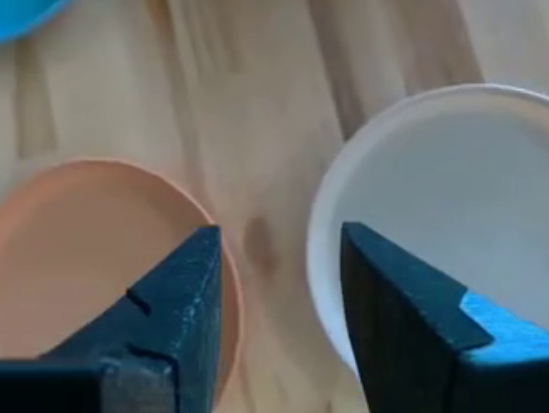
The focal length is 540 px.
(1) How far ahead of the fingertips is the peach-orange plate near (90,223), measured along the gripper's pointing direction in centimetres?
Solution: about 21.6 centimeters
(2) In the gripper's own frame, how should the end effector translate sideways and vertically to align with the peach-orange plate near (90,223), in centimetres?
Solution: left 10.2 centimeters, down 10.8 centimeters
